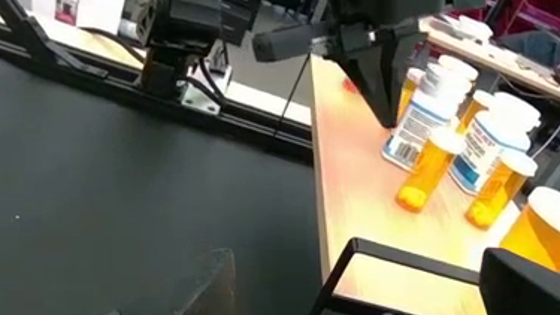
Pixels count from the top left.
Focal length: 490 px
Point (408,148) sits 39.3cm from the camera.
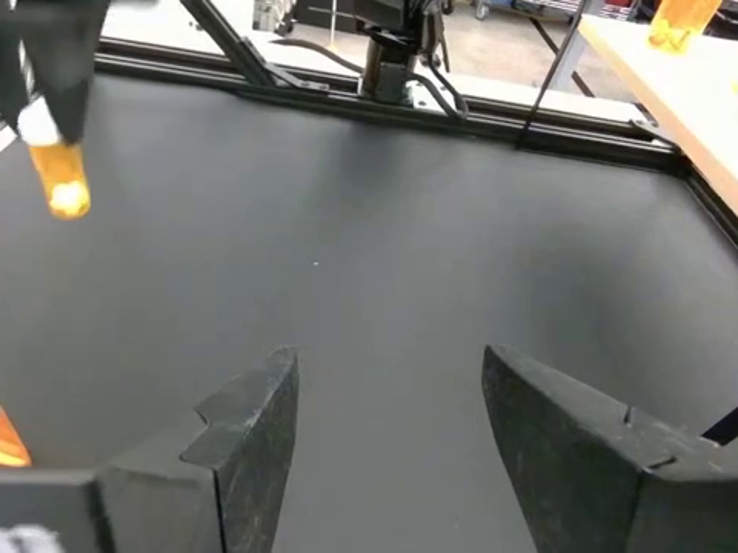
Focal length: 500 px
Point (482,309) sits 38.2cm from the camera.
